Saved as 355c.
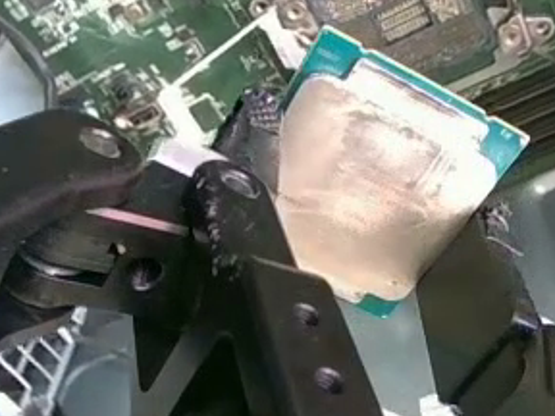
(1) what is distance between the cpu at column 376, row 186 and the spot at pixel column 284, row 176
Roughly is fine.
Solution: 2 cm.
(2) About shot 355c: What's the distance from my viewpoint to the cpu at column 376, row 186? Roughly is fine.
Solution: 15 cm.
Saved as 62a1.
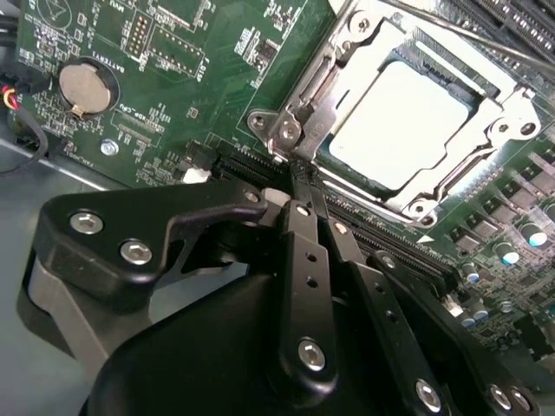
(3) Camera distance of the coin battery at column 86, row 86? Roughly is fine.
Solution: 13 cm.
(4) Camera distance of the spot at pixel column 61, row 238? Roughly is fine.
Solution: 6 cm.
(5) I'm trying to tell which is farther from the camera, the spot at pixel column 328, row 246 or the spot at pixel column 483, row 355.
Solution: The spot at pixel column 328, row 246.
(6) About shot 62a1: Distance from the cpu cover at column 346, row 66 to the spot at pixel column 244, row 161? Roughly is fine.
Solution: 6 cm.
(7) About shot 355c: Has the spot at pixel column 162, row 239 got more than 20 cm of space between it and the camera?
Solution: No.
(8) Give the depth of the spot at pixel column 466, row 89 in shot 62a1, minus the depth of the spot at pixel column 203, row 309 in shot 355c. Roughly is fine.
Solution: 3 cm.
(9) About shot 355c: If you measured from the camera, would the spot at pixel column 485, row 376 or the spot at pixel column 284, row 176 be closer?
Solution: The spot at pixel column 485, row 376.
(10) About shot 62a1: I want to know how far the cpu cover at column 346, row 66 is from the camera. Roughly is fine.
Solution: 12 cm.
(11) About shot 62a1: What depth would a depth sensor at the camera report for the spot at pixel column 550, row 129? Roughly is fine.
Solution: 14 cm.
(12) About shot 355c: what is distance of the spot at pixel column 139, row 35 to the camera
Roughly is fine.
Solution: 31 cm.
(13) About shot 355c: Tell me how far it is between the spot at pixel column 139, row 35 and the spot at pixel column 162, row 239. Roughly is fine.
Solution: 22 cm.
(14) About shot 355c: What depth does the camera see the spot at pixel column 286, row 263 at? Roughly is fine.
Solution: 10 cm.
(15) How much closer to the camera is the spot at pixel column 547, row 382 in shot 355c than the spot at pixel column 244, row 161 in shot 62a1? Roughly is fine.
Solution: 4 cm.
